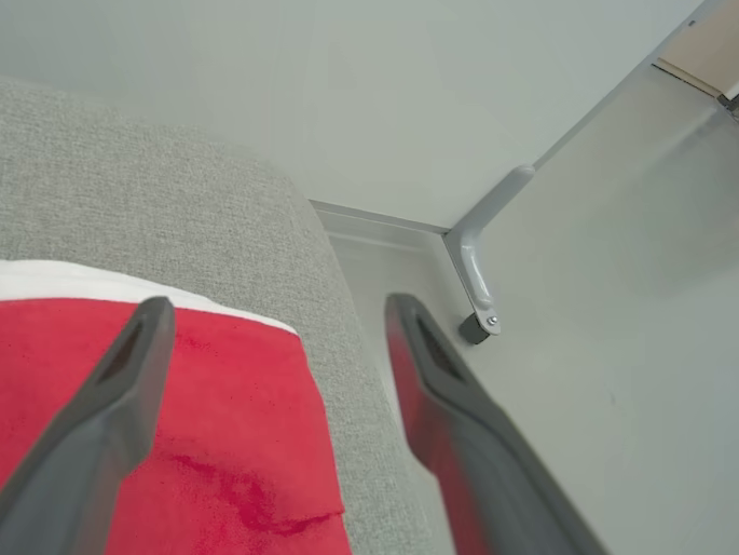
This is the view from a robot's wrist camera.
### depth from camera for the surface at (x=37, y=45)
50.3 cm

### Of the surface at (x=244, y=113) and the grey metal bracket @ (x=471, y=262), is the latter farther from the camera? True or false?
true

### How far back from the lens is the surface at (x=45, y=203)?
21.4 cm

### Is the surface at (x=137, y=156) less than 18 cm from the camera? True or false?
false

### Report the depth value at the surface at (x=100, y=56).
53.8 cm

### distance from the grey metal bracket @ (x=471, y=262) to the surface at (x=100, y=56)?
70.3 cm

